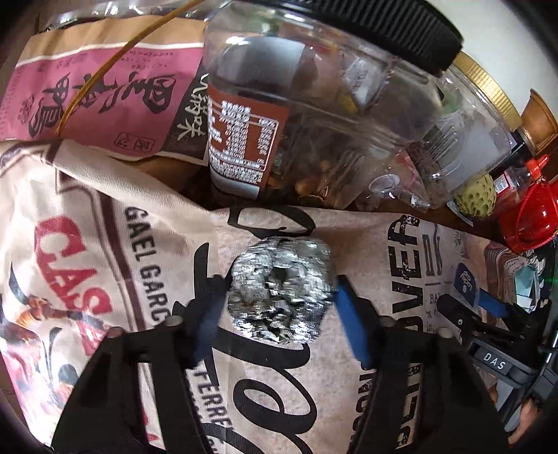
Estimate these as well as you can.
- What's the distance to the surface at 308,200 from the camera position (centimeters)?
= 11.2
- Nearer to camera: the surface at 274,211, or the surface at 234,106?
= surface at 234,106
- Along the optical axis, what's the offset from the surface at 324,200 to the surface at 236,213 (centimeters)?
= -2.8
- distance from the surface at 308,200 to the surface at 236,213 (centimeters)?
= 4.3
